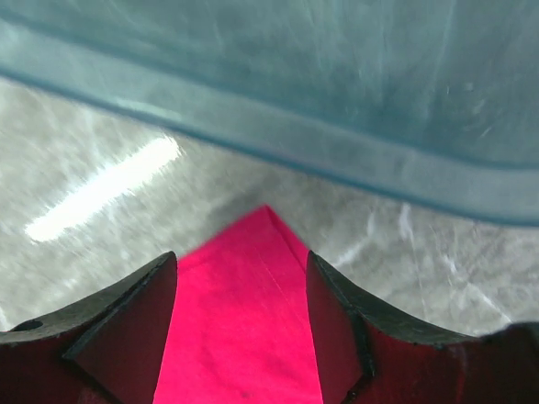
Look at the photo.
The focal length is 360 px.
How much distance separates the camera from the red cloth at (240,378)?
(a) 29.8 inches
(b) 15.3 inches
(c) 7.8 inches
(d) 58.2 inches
(c)
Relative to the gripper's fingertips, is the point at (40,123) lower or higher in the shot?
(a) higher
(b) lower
(a)
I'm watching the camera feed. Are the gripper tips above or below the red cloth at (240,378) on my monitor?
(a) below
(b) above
(b)
